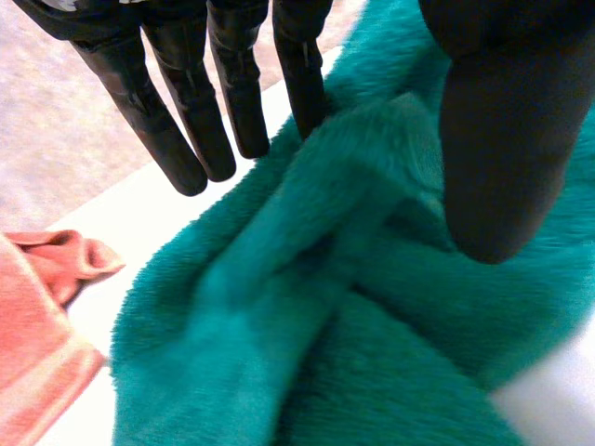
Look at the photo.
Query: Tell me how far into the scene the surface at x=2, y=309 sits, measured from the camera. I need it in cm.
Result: The camera is 27.9 cm from the surface at x=2, y=309.
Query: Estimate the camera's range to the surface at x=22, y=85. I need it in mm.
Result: That's 546 mm.
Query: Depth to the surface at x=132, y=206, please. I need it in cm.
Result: 47.7 cm or so.
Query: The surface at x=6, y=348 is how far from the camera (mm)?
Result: The depth is 269 mm.
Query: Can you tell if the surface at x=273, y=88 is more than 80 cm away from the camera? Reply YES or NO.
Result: NO
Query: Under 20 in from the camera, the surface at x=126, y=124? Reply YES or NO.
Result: NO
